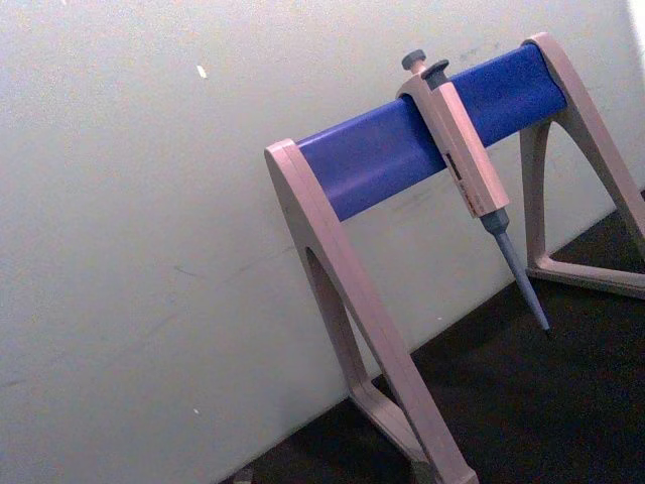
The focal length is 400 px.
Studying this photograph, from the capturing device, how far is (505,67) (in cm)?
24.5

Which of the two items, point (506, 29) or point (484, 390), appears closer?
point (484, 390)

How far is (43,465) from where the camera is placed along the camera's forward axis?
34.9 centimetres

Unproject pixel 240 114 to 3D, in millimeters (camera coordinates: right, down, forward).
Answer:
(-77, -112, 365)

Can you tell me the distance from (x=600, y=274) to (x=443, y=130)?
237 mm

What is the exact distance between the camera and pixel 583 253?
0.433m

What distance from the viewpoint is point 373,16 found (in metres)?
0.400

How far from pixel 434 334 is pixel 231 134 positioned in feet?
0.997

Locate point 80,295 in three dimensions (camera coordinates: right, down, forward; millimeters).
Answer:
(-209, 51, 338)

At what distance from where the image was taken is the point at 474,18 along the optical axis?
42.4cm

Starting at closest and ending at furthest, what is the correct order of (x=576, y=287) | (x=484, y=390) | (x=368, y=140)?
(x=368, y=140)
(x=484, y=390)
(x=576, y=287)

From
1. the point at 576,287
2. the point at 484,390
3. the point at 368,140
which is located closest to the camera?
the point at 368,140

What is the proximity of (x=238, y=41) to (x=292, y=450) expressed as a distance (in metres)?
0.377

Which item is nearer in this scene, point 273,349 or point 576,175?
point 273,349

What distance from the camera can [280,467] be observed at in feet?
1.134

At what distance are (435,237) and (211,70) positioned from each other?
28.4cm

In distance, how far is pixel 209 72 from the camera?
358 millimetres

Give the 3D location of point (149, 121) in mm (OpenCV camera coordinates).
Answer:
(-153, -100, 346)

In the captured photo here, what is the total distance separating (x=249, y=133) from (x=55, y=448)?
1.085 feet

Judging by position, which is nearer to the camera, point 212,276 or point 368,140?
point 368,140

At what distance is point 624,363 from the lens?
0.271 metres

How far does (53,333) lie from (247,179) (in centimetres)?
21.2

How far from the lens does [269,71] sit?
0.373 meters
